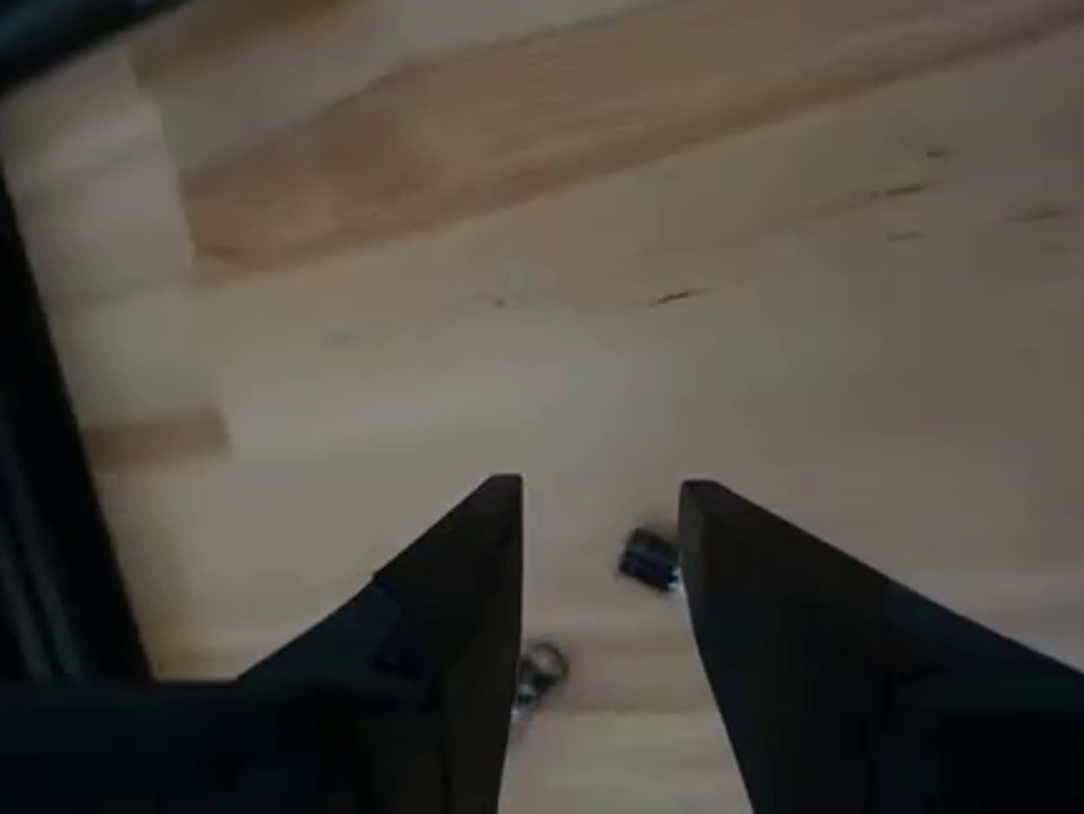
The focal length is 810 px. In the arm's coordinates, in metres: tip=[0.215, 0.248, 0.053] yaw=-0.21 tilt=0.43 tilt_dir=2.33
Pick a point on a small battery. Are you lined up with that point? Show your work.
Small battery: pixel (649, 557)
Where the gripper would land: (675, 436)
Offset right in the picture ~ -0.006 m
Offset up in the picture ~ -0.027 m
Picture right, in the arm's axes = (cos(yaw), sin(yaw)) = (cos(-0.21), sin(-0.21)) = (0.978, -0.208)
Picture up, in the arm's axes = (-sin(yaw), cos(yaw)) = (0.208, 0.978)
Move = offset right * picture right + offset up * picture up = -0.006 * (0.978, -0.208) + (-0.027) * (0.208, 0.978) = (-0.011, -0.025) m
Target = tip + move = (0.215, 0.248) + (-0.011, -0.025) = (0.204, 0.223) m
Distance to move = sqrt((-0.011)**2 + (-0.025)**2) = 0.027 m
Lined up (within 0.02 m)? 0.027 >= 0.02, so no
